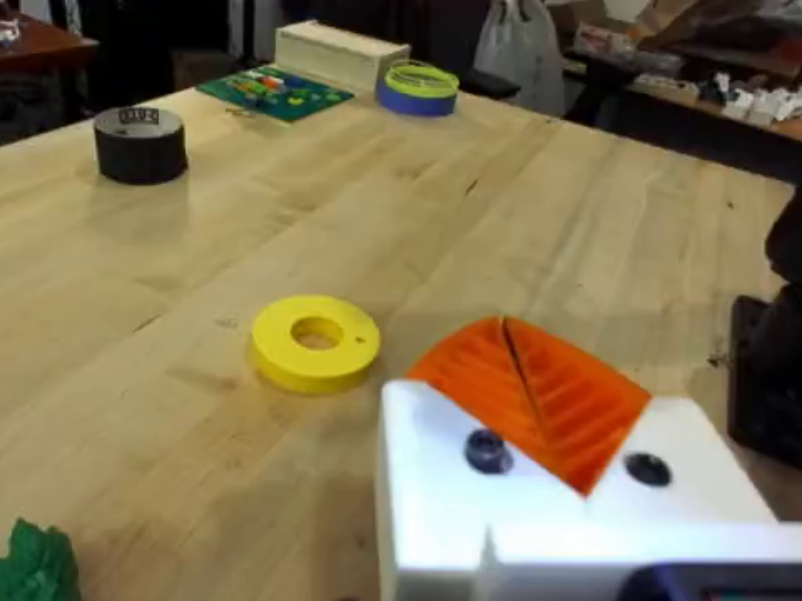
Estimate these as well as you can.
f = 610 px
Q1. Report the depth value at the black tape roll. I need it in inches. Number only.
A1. 22.6

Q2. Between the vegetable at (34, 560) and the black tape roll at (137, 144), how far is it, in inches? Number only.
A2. 16.3

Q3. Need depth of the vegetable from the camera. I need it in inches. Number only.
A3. 10.3

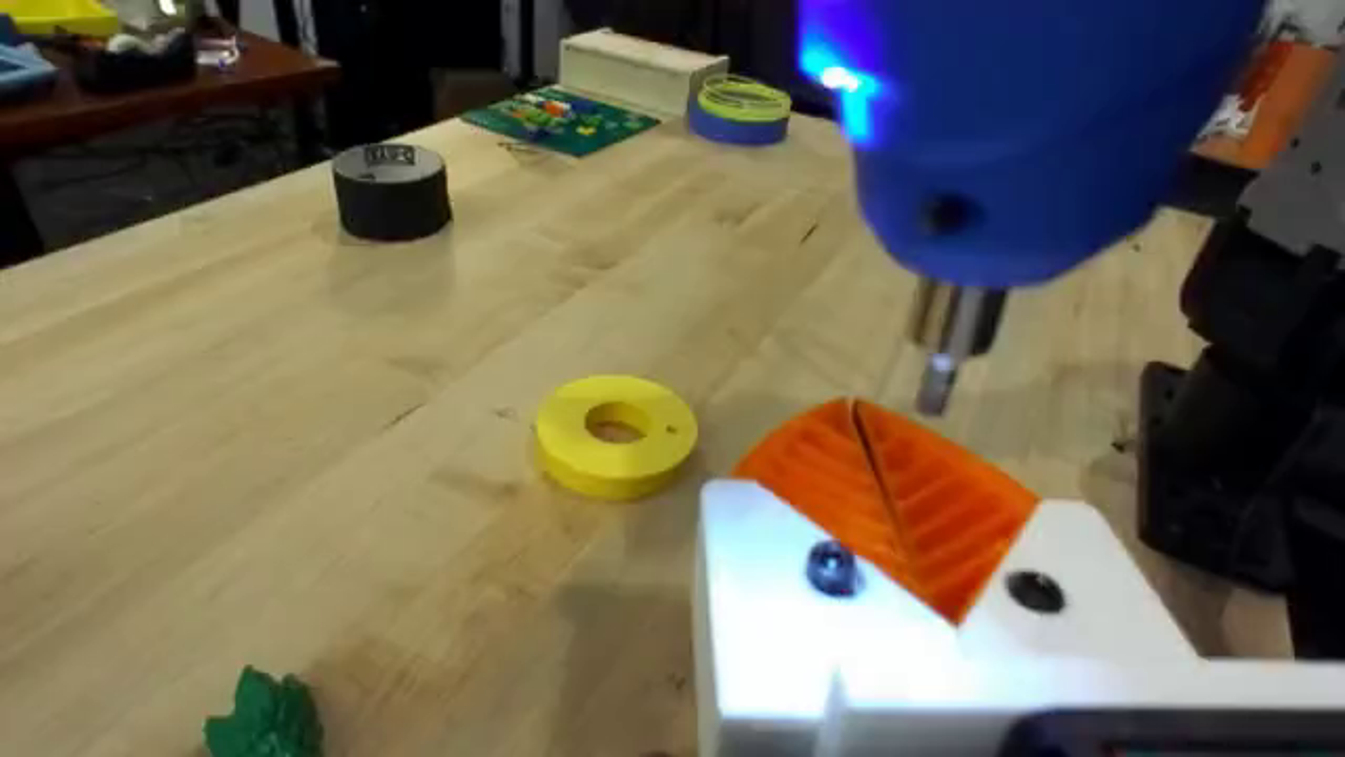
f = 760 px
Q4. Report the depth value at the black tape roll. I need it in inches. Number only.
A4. 22.7

